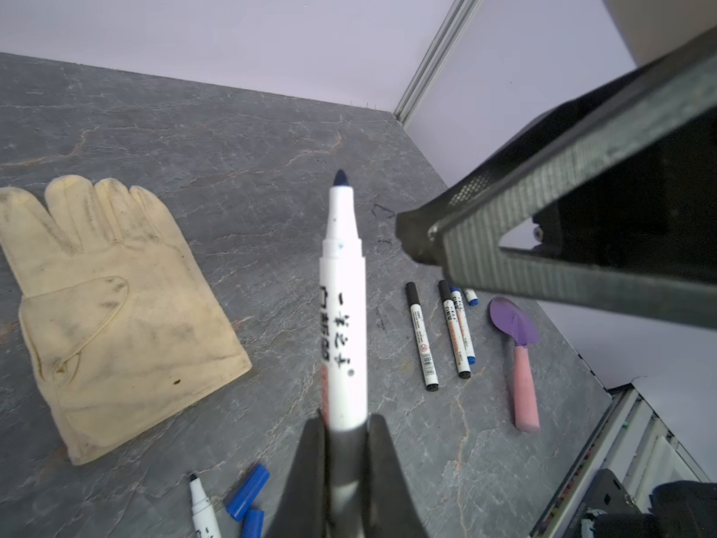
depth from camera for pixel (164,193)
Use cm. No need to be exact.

34

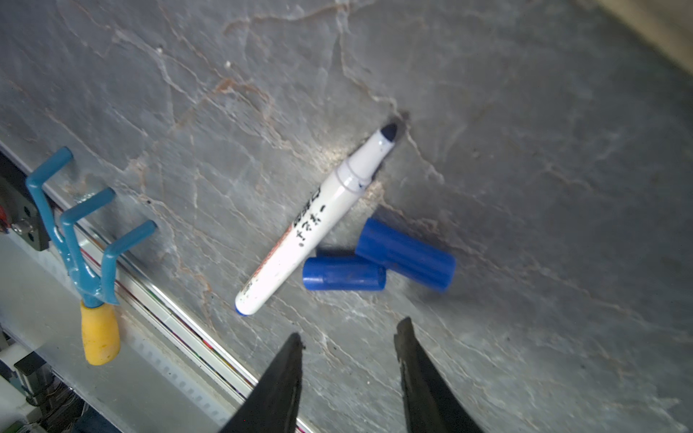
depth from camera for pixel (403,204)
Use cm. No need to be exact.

9

